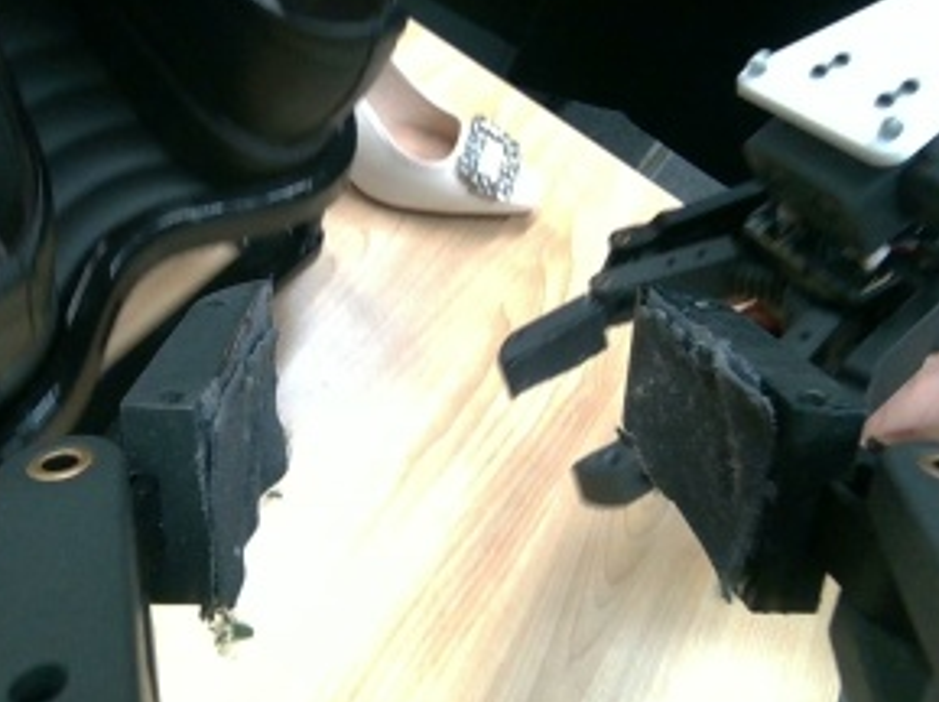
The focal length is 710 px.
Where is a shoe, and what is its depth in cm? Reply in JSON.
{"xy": [437, 167], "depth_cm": 42.8}
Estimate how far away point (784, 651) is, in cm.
36.1
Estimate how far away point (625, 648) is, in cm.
33.9
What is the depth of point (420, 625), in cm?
31.9
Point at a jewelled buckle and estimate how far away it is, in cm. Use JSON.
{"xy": [492, 154], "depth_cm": 44.6}
